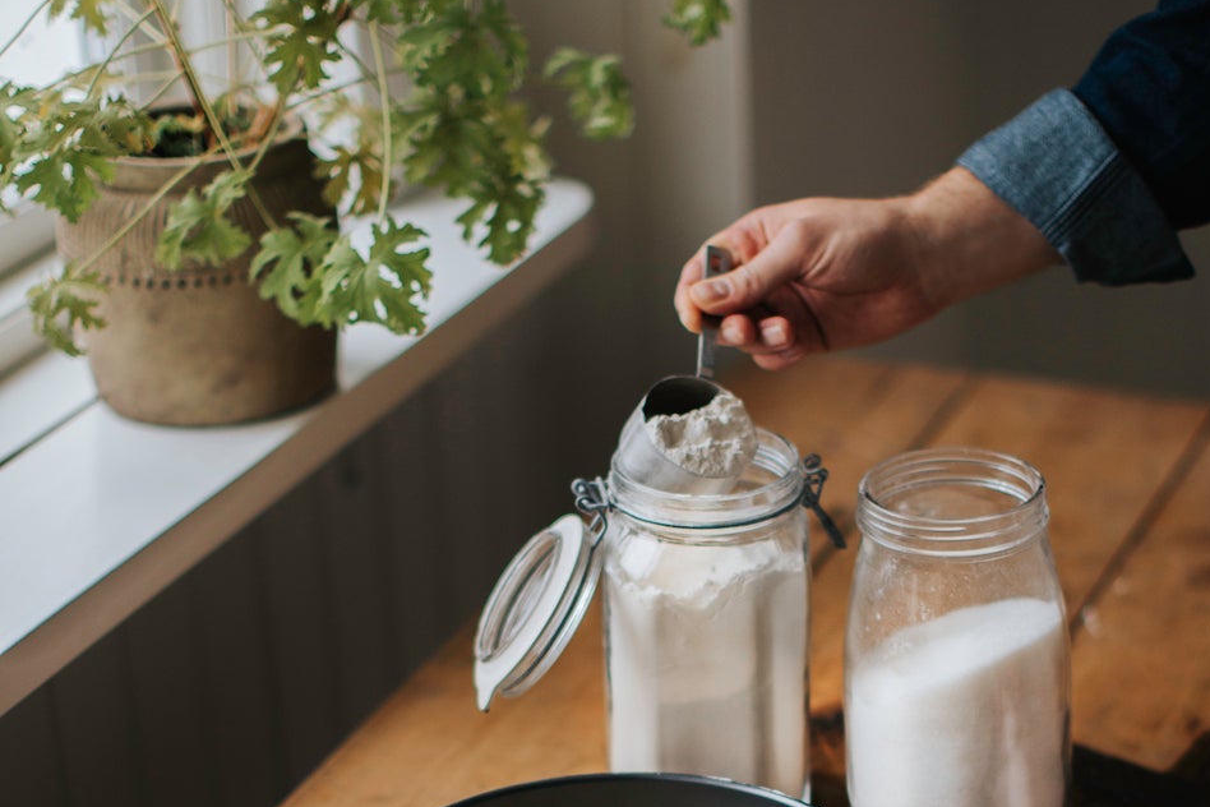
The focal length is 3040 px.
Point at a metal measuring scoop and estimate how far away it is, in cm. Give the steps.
Location: (677, 402)
Opposite edges: (651, 483), (726, 249)
Size in the image = √((726 - 651)² + (483 - 249)²) = 246 px
Physical size ≈ 12.1 cm
Distance from the camera = focal length · physical size / size in the image = 3040 · 12.1 / 246 = 149.5 cm
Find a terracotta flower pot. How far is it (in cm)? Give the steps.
Location: (195, 304)
Opposite edges: (152, 158), (235, 422)
Size in the image = √((235 - 152)² + (422 - 158)²) = 277 px
Physical size ≈ 15.7 cm
Distance from the camera = focal length · physical size / size in the image = 3040 · 15.7 / 277 = 172.3 cm
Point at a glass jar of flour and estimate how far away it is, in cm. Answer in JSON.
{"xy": [956, 669], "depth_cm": 149.7}
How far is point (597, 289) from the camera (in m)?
2.37
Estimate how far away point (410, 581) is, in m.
2.24
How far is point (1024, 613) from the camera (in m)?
1.52
